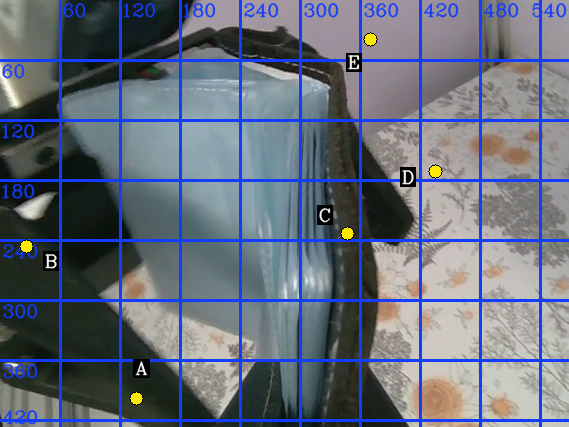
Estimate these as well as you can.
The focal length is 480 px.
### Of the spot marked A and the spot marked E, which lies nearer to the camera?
spot marked A

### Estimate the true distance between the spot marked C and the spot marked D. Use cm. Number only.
54.1

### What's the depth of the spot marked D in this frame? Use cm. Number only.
58.3

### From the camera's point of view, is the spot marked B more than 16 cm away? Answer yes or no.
No.

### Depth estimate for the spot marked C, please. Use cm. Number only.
7.4

